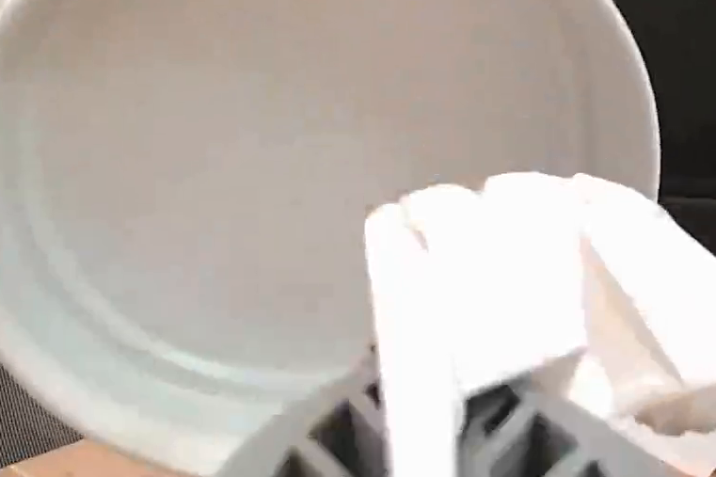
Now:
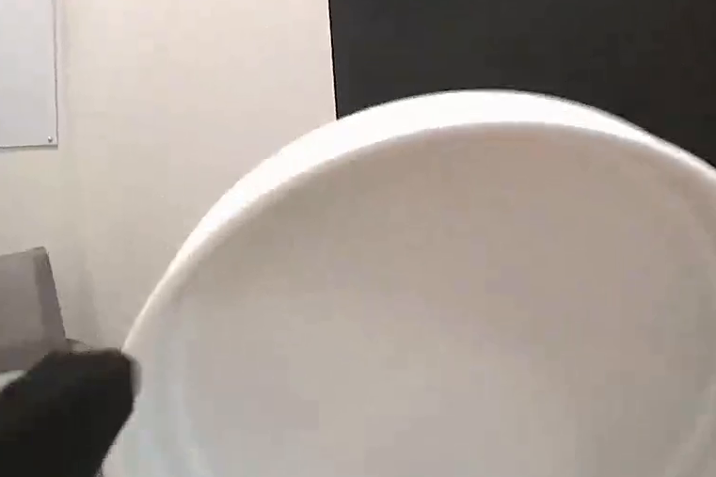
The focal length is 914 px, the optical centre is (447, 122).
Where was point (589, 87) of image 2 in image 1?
out of view
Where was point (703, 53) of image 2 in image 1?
out of view
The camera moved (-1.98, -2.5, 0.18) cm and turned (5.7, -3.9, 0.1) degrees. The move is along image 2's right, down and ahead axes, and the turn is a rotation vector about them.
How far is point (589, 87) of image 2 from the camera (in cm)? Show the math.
Match in image 1: out of view, so can't triangulate
Estimated depth ~ 102.3 cm
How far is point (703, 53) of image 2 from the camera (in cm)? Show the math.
Match in image 1: out of view, so can't triangulate
Estimated depth ~ 91.7 cm
